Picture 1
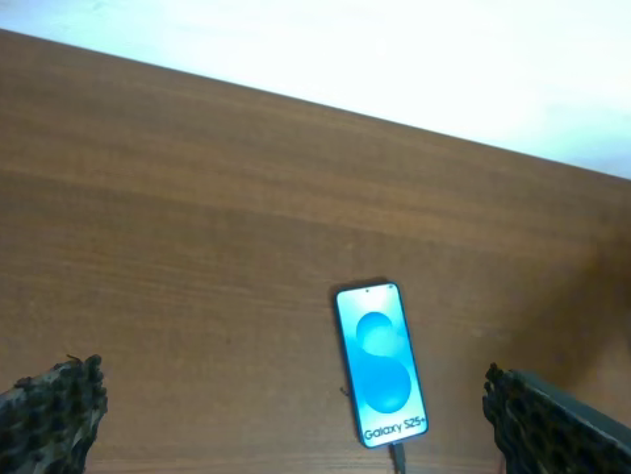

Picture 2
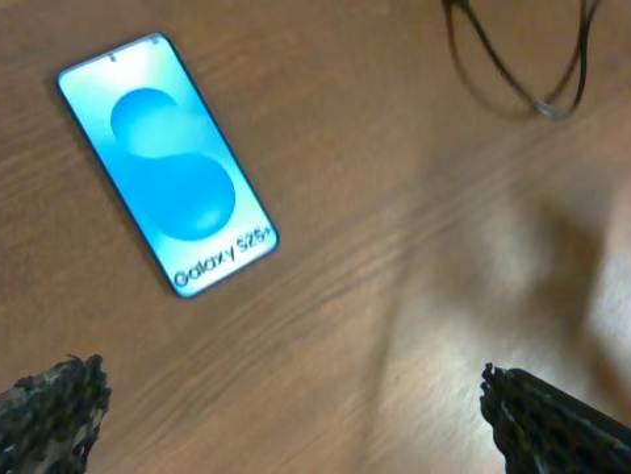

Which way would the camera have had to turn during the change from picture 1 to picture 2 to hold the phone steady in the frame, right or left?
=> left
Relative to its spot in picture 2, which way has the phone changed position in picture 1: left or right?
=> right
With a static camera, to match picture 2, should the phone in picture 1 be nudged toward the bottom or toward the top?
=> toward the top
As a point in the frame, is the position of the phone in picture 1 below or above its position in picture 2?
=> below
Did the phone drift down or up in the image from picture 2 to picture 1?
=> down
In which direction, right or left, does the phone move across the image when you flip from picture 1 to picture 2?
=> left
